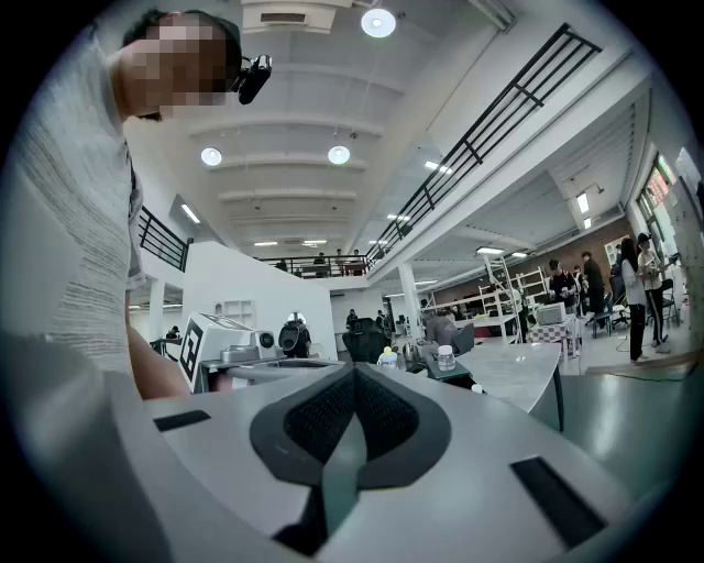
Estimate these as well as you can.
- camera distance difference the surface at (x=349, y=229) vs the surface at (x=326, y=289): 3.3 meters
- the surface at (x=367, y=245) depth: 8.8 meters
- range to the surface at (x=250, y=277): 3.7 meters
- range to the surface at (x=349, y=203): 6.5 meters
